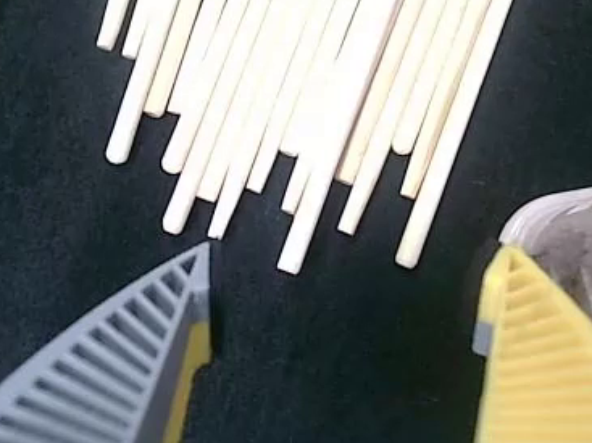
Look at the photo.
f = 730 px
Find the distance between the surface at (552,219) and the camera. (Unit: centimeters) Looking through the camera, the surface at (552,219) is about 17.4 cm away.
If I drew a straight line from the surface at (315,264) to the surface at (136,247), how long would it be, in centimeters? The surface at (315,264) and the surface at (136,247) are 4.6 cm apart.
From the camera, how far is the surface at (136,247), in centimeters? The distance between the lens and the surface at (136,247) is 18.7 cm.
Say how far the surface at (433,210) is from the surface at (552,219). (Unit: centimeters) A string stretched from the surface at (433,210) to the surface at (552,219) would measure 3.0 cm.
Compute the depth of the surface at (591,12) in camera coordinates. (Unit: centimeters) In this image, the depth of the surface at (591,12) is roughly 20.1 cm.
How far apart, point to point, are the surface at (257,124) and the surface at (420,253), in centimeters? The Euclidean distance from the surface at (257,124) to the surface at (420,253) measures 5.4 cm.
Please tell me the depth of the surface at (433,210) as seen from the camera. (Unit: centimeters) The distance between the camera and the surface at (433,210) comes out to 19.3 cm.
